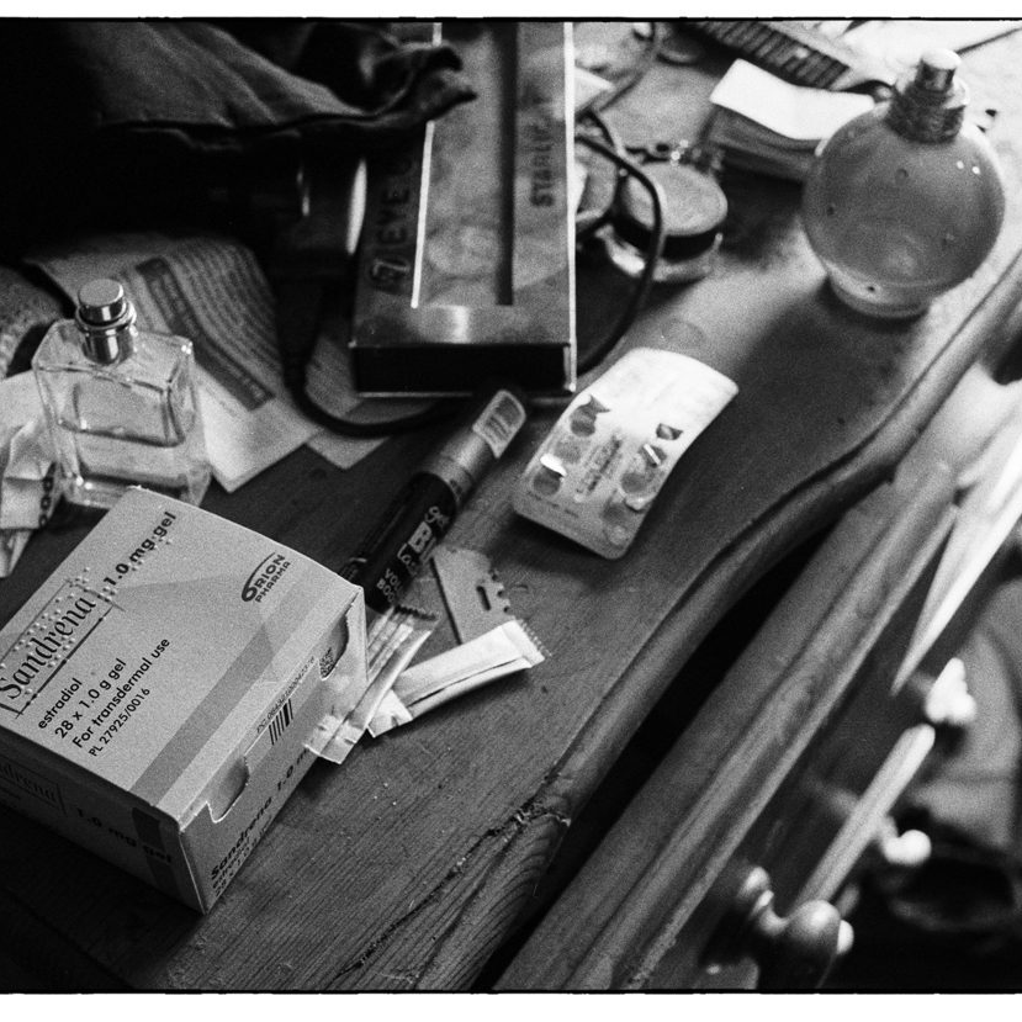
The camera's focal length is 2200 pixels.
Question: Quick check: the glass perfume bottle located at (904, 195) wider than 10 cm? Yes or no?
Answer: No.

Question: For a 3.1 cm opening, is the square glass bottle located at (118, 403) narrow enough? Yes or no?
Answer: No.

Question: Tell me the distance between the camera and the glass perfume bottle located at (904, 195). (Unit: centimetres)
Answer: About 89.6 cm.

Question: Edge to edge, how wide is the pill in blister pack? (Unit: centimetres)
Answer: About 4.8 cm.

